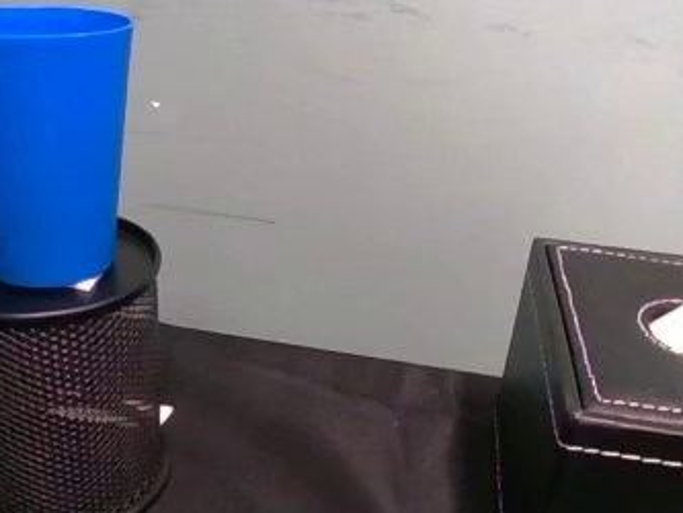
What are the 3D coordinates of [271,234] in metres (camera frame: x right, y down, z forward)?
(-0.061, -0.018, 0.694)

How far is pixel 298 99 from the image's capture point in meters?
0.640

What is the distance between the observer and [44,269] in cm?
25.3

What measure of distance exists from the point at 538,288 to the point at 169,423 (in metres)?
0.166

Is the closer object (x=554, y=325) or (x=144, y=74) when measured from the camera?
(x=554, y=325)

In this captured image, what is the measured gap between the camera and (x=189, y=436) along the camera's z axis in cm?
34.2

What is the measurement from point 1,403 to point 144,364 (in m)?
0.051

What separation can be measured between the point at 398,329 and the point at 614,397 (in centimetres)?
48.1

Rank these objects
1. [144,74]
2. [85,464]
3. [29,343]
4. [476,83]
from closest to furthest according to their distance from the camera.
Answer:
[29,343] < [85,464] < [476,83] < [144,74]

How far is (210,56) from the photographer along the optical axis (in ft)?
2.091

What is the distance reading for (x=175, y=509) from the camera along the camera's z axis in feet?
0.990

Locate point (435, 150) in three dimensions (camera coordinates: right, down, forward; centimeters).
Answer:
(7.2, -8.1, 64.0)

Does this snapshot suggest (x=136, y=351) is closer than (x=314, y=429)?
Yes

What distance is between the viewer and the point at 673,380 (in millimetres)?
247

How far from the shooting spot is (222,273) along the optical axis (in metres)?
0.720

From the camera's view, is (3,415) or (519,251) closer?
(3,415)

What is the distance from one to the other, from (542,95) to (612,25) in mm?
64

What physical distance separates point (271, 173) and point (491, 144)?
0.579ft

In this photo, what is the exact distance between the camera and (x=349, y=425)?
14.21 inches

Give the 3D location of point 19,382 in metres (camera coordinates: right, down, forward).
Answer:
(-0.102, 0.040, 0.247)

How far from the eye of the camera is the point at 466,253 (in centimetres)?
67.3

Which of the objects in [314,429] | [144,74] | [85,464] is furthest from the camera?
[144,74]

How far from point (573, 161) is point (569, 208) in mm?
38
